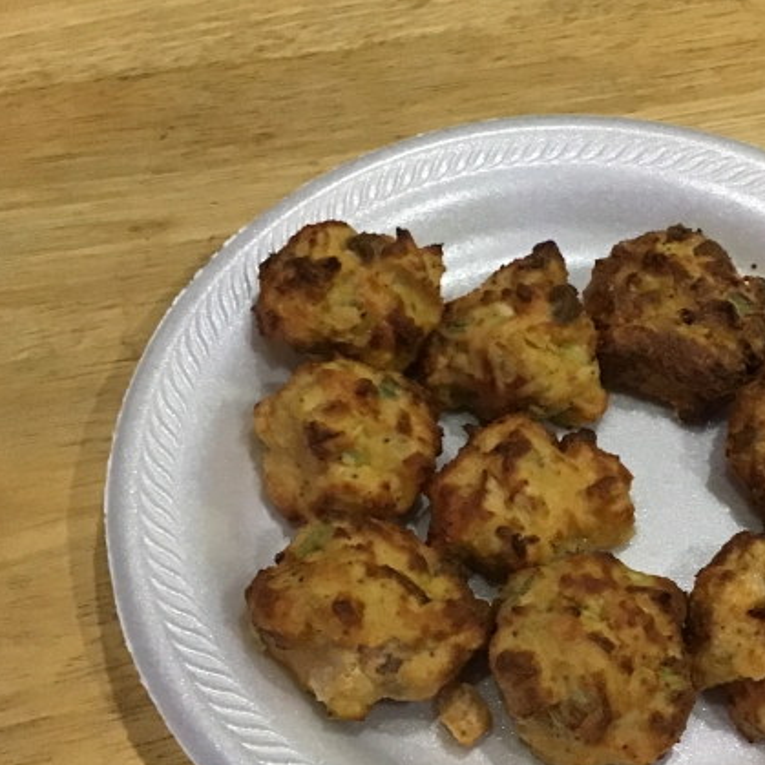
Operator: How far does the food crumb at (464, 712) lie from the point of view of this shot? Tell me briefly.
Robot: The food crumb at (464, 712) appears at a camera distance of 0.395 m.
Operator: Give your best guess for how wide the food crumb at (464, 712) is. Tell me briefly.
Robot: For the food crumb at (464, 712), the width is 0.011 m.
